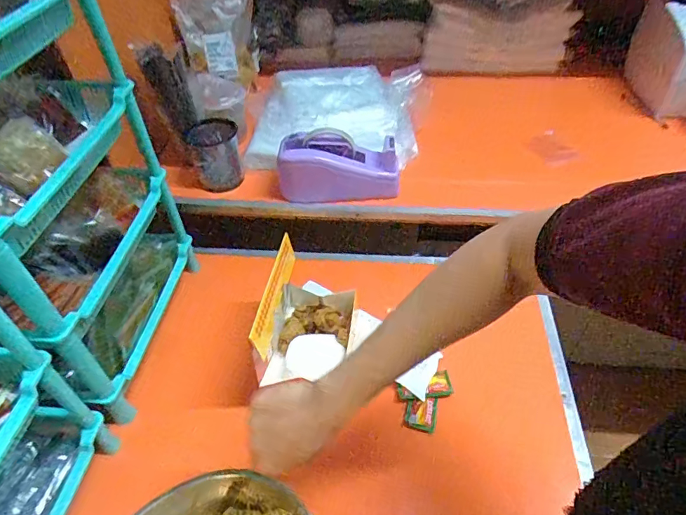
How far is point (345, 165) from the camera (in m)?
0.73
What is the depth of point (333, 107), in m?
0.86
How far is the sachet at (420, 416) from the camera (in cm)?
61.4
